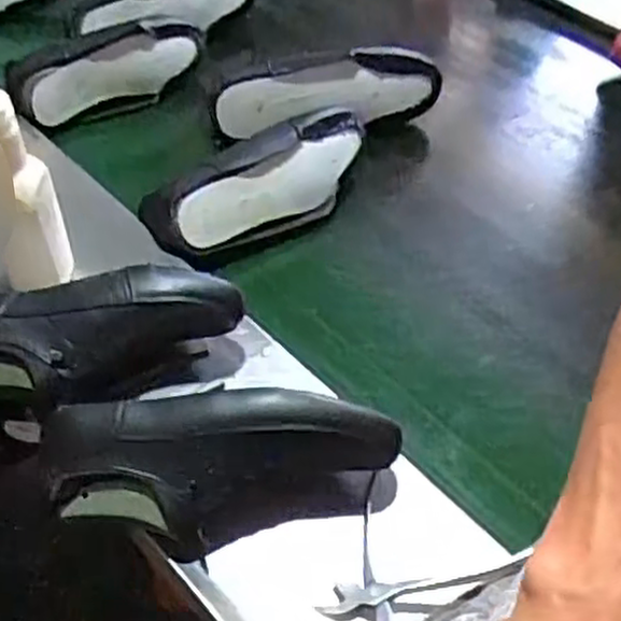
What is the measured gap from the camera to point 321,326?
848mm

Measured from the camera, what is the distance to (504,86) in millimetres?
1254

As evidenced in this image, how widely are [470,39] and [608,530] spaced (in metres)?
1.106

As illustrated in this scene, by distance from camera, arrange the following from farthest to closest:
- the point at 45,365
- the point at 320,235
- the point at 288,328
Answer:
1. the point at 320,235
2. the point at 288,328
3. the point at 45,365

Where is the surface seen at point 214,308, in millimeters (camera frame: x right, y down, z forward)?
(-87, 1, 726)

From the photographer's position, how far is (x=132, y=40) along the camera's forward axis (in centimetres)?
107.5

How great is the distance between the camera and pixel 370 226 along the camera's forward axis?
3.178 ft

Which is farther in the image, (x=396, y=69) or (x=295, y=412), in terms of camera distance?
(x=396, y=69)

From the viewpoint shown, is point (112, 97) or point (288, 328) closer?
point (288, 328)

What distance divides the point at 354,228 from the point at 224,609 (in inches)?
19.36

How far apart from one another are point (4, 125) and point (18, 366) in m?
0.207

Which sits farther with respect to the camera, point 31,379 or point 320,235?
point 320,235

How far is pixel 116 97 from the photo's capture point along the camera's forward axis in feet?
3.606

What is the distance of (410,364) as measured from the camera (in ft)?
2.707

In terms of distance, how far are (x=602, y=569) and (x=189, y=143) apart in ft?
3.410

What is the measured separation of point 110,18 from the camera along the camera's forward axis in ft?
3.639

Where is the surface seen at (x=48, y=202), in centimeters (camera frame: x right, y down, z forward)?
(-25.0, -9.9, 77.1)

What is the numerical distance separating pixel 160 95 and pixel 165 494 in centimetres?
69.6

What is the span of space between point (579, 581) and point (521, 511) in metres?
0.362

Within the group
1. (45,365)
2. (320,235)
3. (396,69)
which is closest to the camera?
(45,365)

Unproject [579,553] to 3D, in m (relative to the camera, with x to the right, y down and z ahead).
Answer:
(0.117, 0.107, 0.341)

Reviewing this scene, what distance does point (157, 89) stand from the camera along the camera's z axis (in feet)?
3.718

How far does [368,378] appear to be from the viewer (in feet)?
2.625
